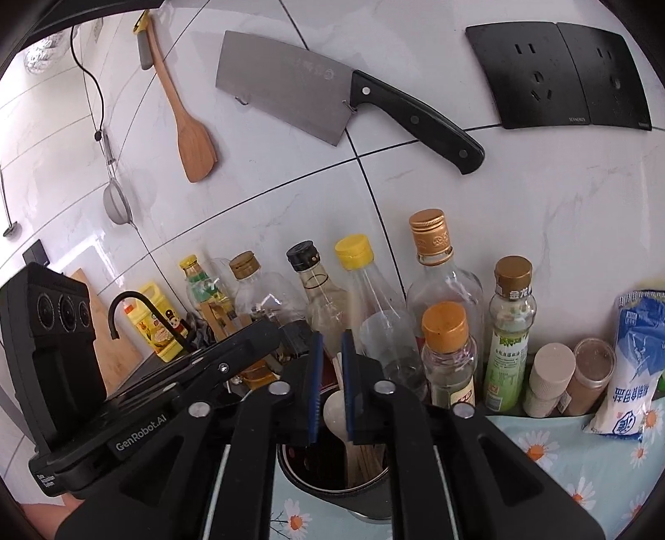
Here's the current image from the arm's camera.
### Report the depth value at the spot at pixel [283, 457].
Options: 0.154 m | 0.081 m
0.154 m

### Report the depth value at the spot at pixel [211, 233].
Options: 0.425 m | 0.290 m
0.425 m

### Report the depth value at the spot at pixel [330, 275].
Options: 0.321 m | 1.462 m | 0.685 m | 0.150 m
0.321 m

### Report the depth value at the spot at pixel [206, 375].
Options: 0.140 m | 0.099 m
0.099 m

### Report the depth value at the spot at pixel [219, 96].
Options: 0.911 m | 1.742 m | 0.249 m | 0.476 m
0.249 m

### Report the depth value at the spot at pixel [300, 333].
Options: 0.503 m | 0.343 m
0.343 m

